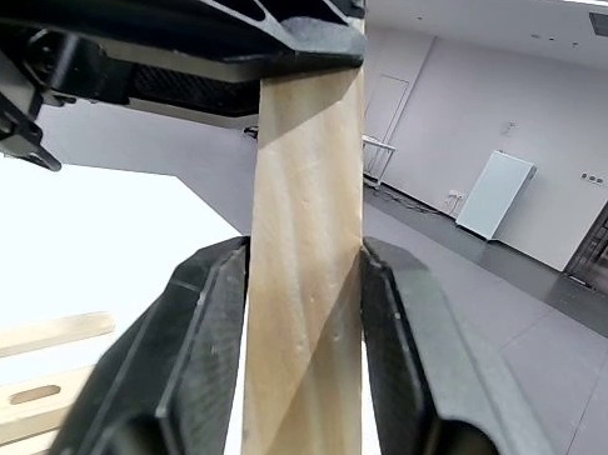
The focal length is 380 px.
How far off is the bar at pixel column 303, row 276 from whoever took this picture, in mm? A rough figure will do. Number only.
90
How far off is the spot at pixel column 358, row 94 from whoever took this picture, in mm? A rough figure will do. Number only.
102
How far off is the spot at pixel column 39, row 358 from whoever took this picture, in mm? A rough figure will do. Number only.
312
How far off is the spot at pixel column 103, row 305 from whoever took this picture, in mm? A rough figure will do. Number only.
395
How far off is the spot at pixel column 1, row 324 from whoever took this picture, in mm? A rough figure will do. Number only.
326
How far off is the spot at pixel column 103, row 231 from whoever took this picture, in mm? A rough figure will do. Number only.
525
Depth ordering question: the spot at pixel column 199, row 283 in front of the spot at pixel column 121, row 295 relative to the camera? Reply YES or NO.
YES
If you measured straight from the bar at pixel column 303, row 276 to the spot at pixel column 103, row 231 with a ruler, what would you get, in mm? A rough figure will do. Number only.
516
